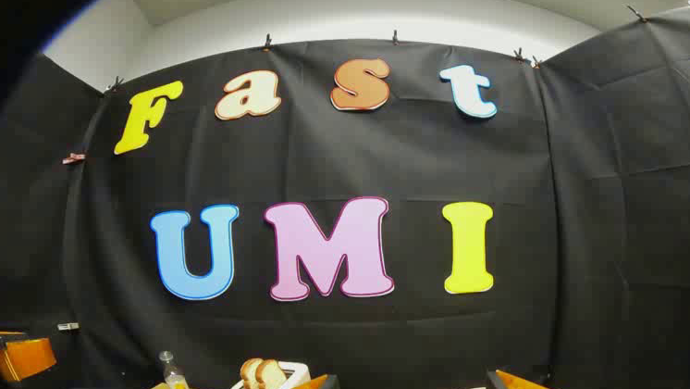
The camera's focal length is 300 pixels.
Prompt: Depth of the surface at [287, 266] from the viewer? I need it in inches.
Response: Maybe 30.7 inches.

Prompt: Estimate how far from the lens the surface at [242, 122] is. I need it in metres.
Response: 0.883 metres.

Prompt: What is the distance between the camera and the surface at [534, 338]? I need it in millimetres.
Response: Approximately 756 millimetres.

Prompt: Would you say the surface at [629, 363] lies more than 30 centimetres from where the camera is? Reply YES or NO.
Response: YES

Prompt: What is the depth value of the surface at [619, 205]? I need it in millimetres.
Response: Its depth is about 656 millimetres.

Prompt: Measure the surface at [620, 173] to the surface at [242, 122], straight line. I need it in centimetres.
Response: Just about 125.5 centimetres.

